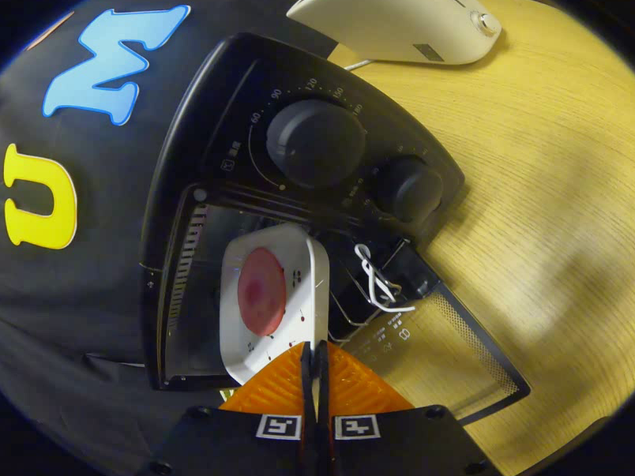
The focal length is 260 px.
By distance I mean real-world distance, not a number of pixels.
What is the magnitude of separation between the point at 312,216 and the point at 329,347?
3.21 inches

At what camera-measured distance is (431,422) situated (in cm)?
5.4

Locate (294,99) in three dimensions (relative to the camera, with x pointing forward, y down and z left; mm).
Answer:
(80, -56, 8)

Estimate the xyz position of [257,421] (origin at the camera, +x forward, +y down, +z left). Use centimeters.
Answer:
(6.0, 6.6, 1.9)

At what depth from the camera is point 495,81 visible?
0.490 ft

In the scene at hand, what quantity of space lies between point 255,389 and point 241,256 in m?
0.165

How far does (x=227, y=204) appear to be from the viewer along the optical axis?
9.7cm

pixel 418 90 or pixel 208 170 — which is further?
pixel 418 90

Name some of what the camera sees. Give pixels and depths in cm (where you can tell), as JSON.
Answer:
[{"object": "pale wood worktop", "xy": [559, 211]}, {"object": "cream toaster", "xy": [401, 14]}, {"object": "black toaster oven", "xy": [283, 211], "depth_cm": 11.1}, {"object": "white tray", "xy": [306, 298]}]

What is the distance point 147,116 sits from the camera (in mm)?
404

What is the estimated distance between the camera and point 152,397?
53.0 cm

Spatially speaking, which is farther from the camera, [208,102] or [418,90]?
[418,90]

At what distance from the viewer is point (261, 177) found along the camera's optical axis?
3.73 inches

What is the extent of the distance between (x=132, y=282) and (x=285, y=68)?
2.439 ft

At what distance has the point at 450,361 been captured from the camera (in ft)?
0.509

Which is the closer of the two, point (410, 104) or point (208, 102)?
point (208, 102)

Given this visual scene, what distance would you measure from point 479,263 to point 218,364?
0.286 metres

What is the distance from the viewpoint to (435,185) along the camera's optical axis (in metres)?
0.119
